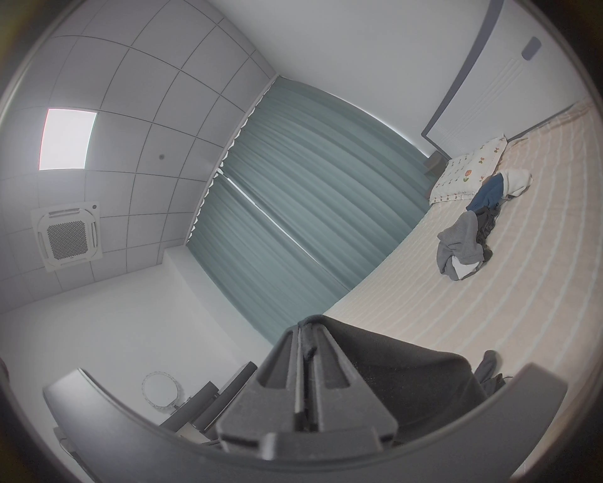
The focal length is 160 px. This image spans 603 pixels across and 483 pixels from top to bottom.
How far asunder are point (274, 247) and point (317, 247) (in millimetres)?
564

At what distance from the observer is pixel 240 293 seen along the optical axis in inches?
96.22

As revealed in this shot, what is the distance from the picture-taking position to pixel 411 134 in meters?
1.205

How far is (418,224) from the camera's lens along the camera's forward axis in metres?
1.162

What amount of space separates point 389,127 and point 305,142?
37.85 inches

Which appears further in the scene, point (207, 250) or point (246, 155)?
point (207, 250)

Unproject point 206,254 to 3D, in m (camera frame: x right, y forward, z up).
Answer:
(-1.644, 2.606, -0.220)

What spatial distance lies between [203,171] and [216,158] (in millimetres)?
284

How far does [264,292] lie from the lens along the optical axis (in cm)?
226.6

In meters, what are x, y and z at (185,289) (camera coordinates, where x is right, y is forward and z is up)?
(-1.943, 2.325, -0.795)

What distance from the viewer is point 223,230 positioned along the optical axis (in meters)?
2.372

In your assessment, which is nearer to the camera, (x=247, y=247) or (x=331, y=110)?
(x=331, y=110)

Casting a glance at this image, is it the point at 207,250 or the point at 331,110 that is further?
the point at 207,250

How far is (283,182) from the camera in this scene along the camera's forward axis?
1908mm

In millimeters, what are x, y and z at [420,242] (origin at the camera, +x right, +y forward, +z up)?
(788, 930, -4)

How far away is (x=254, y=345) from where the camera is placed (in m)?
2.252

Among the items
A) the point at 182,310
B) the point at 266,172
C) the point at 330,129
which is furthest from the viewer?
the point at 182,310

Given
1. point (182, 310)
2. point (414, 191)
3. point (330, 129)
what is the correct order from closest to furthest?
1. point (414, 191)
2. point (330, 129)
3. point (182, 310)

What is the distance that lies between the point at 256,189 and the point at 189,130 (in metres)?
1.143

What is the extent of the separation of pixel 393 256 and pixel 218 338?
2.674 metres

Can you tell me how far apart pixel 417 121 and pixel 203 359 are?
3.755 meters

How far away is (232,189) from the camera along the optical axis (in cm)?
220.5

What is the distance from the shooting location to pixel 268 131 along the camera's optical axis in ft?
6.152
